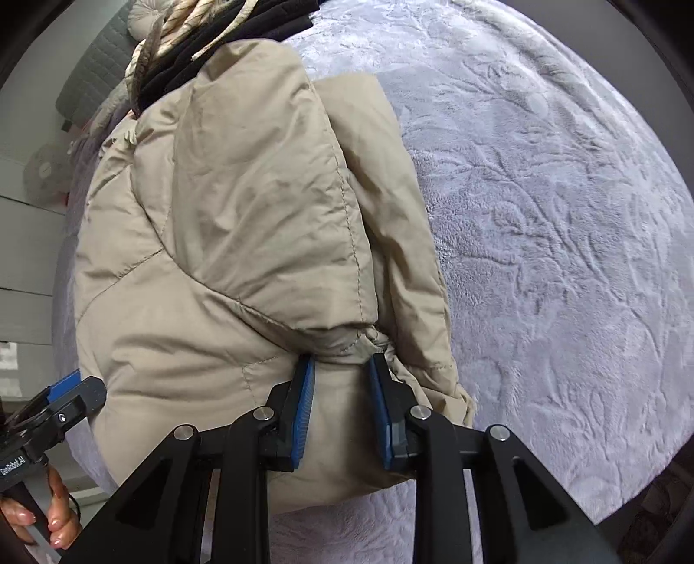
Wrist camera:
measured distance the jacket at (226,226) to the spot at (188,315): 2 inches.
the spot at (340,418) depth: 4 inches.
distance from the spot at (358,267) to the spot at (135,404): 6 inches.
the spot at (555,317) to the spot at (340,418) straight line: 5 inches.
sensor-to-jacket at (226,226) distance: 4 inches.
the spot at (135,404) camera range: 4 inches.
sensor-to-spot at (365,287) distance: 4 inches.
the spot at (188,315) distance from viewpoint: 5 inches.
